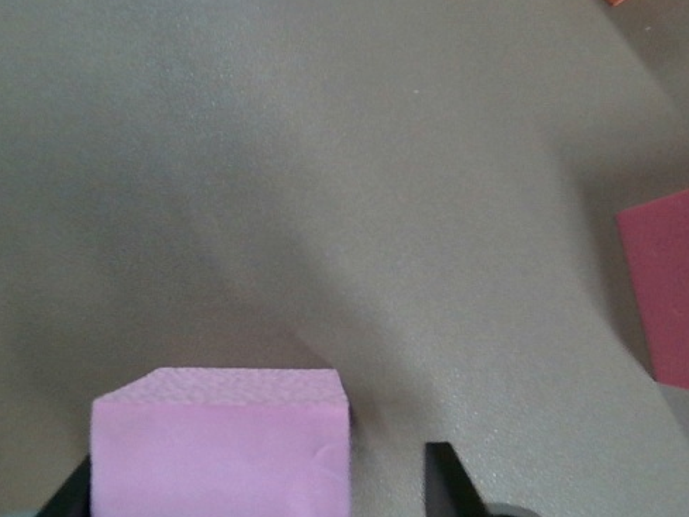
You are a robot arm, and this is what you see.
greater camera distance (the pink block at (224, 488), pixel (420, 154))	pixel (420, 154)
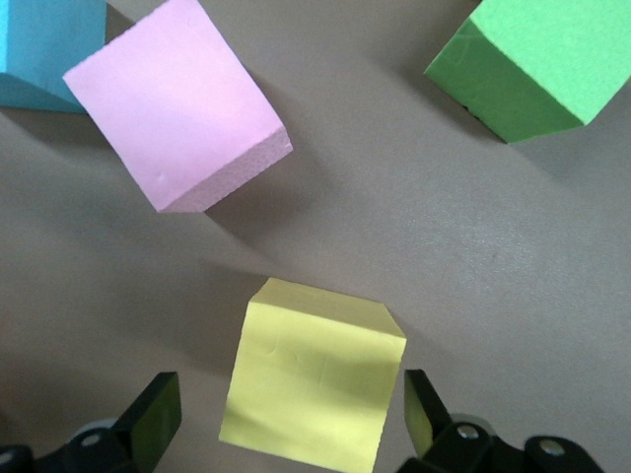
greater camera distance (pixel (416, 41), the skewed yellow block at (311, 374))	pixel (416, 41)
